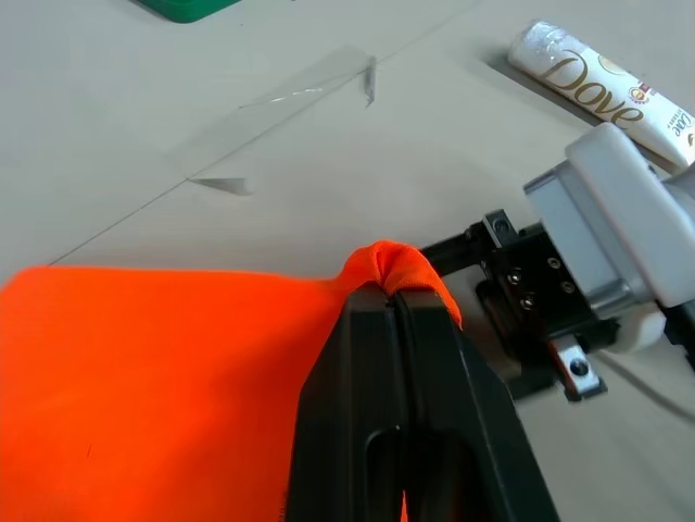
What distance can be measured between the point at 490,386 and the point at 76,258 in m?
0.20

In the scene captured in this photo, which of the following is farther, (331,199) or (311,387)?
(331,199)

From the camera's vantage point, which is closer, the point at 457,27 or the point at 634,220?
the point at 634,220

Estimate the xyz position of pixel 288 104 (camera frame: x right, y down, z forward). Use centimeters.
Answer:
(-4.0, -10.3, 28.2)

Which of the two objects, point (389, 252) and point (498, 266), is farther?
point (498, 266)

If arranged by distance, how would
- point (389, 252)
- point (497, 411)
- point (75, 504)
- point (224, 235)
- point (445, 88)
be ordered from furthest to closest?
point (445, 88)
point (224, 235)
point (75, 504)
point (389, 252)
point (497, 411)

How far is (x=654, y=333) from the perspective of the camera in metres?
0.15

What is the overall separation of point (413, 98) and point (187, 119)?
0.15 metres

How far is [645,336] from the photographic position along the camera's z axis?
151mm

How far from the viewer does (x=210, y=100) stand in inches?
10.82

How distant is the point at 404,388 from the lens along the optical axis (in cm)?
6.3

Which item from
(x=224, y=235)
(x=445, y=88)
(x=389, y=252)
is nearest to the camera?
(x=389, y=252)

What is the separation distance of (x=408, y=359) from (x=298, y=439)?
2.0cm

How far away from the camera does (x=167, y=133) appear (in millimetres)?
254

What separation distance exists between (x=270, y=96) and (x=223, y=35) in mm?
79

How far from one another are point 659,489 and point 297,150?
0.791 feet

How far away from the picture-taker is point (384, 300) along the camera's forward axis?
0.08 metres

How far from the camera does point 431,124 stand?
0.939 feet

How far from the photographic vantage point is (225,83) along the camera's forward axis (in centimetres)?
28.6

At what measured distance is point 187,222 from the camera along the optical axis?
221 millimetres

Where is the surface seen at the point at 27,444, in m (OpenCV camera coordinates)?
(-0.119, 0.068, 0.158)

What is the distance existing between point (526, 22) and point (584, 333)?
332 mm

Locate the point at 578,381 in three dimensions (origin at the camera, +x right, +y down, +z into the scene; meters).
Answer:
(0.079, 0.041, 0.146)
